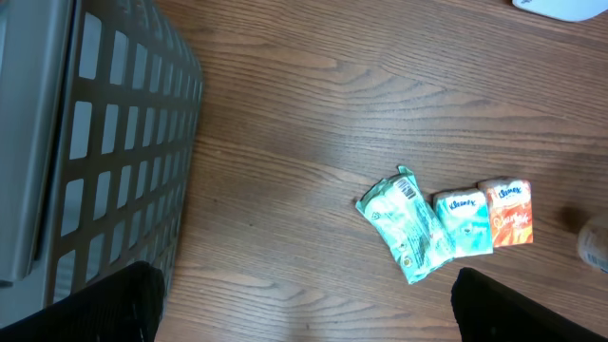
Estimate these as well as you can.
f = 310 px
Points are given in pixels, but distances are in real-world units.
Going straight from pixel (172, 217) to pixel (329, 294) covers two hundred eighteen millimetres.
From the look of it, pixel (387, 250) is three hundred eighty-nine millimetres from the camera.
The camera sees pixel (475, 173) at a depth of three hundred seventy-four millimetres.
Pixel (57, 288) and pixel (387, 250) sit about three hundred thirty-five millimetres from each other.
